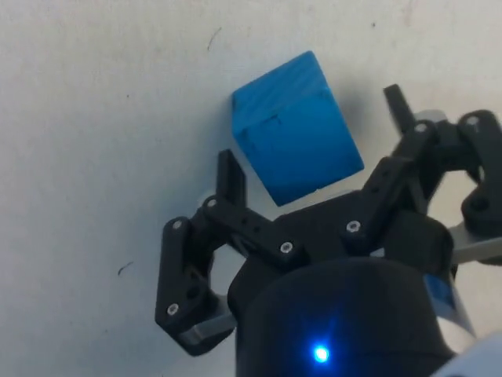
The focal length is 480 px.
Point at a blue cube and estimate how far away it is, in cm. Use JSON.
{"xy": [292, 133], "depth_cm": 21.8}
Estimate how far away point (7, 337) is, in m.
0.374
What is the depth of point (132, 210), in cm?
30.8
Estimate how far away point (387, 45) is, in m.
0.252
